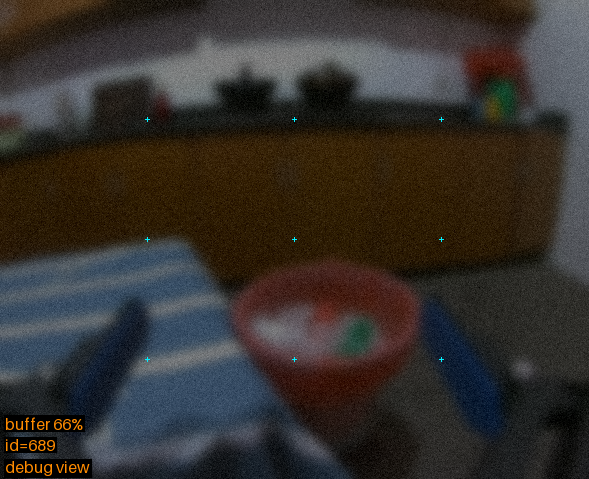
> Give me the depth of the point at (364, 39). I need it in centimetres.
around 161.1 cm
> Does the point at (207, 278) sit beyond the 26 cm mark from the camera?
yes
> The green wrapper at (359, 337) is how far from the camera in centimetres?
around 48.1 cm
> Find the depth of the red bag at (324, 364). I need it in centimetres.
around 36.1 cm
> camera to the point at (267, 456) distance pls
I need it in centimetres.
around 31.4 cm
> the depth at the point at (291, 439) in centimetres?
around 32.5 cm
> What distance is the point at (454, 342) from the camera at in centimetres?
around 9.2 cm
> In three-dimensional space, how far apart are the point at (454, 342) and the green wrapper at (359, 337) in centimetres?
around 40.9 cm
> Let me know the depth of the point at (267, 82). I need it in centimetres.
around 135.4 cm
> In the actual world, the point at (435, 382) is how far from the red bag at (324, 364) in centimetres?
around 76.5 cm
